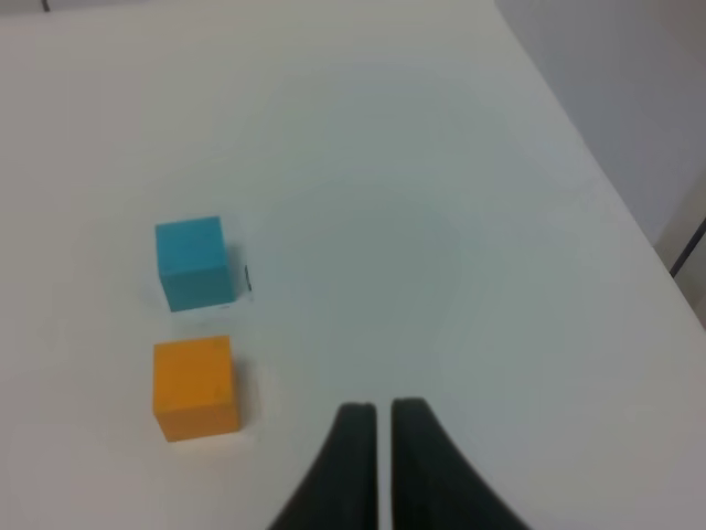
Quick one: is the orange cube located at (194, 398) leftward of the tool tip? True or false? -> True.
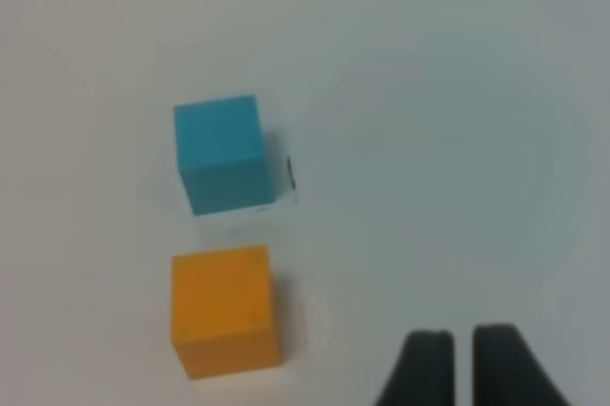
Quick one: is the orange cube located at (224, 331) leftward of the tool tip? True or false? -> True.
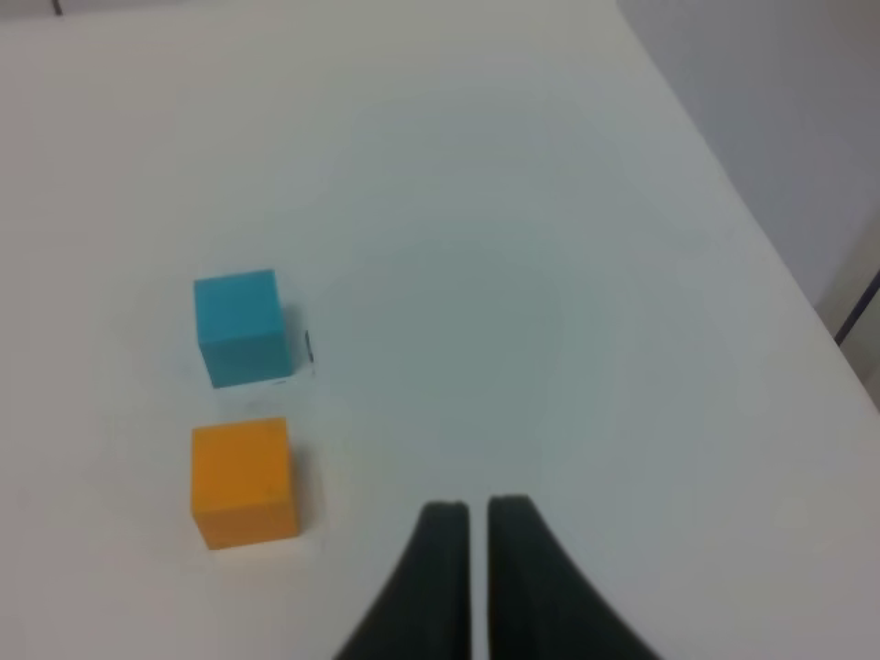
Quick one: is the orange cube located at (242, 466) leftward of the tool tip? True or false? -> True.
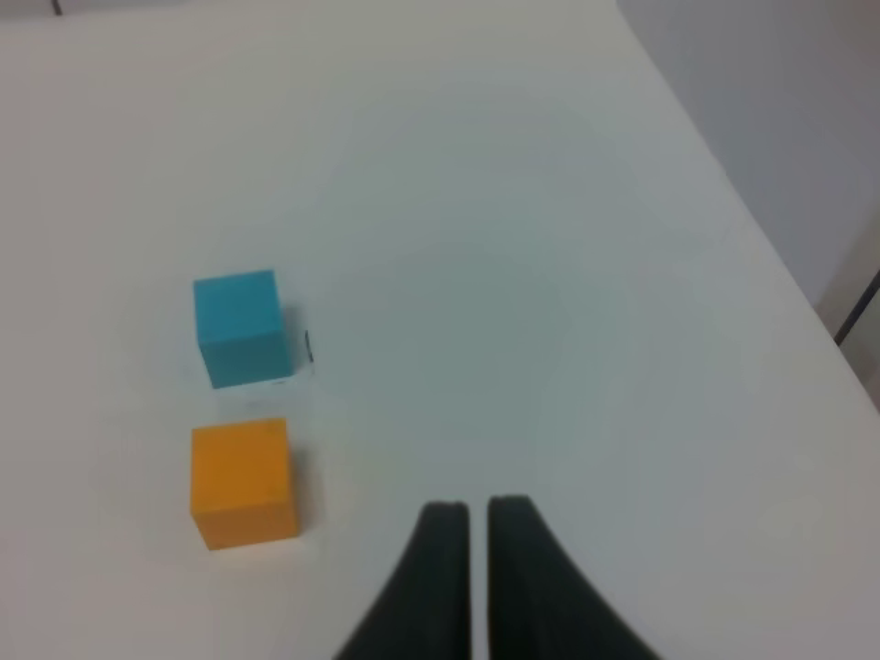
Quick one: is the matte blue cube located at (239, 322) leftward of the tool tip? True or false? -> True.
